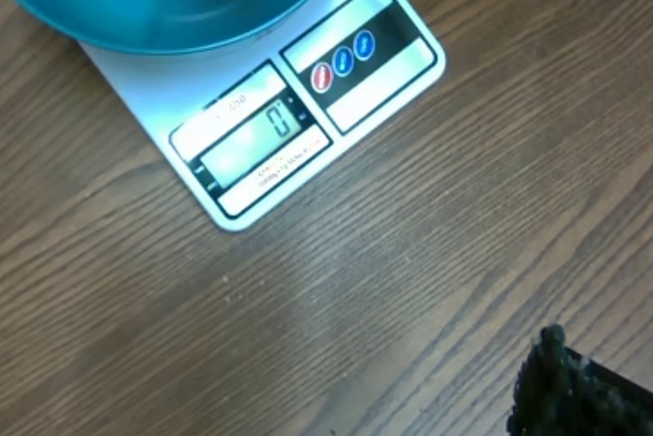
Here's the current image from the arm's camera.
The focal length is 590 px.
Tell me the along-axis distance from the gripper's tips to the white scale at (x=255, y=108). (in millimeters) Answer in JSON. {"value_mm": 214}
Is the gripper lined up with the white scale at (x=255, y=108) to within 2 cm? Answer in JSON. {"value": false}
